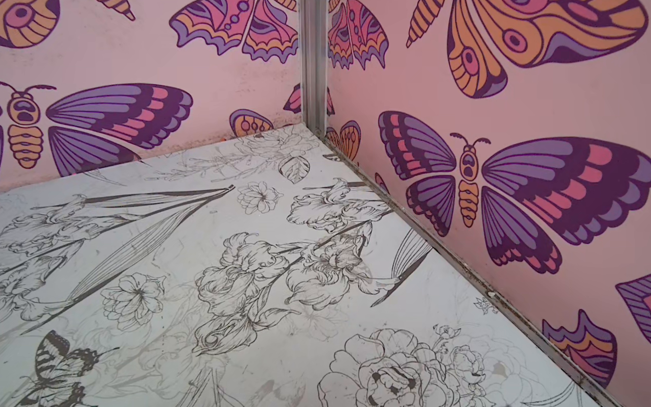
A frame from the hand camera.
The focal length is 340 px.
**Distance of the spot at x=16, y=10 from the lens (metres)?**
roughly 0.426 m

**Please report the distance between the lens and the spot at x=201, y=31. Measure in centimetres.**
roughly 52.1 cm

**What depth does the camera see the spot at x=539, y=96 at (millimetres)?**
roughly 290 mm

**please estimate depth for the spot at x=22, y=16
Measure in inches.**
roughly 16.9 in

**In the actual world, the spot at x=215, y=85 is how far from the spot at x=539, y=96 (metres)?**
roughly 0.449 m

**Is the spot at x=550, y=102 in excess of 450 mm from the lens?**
no

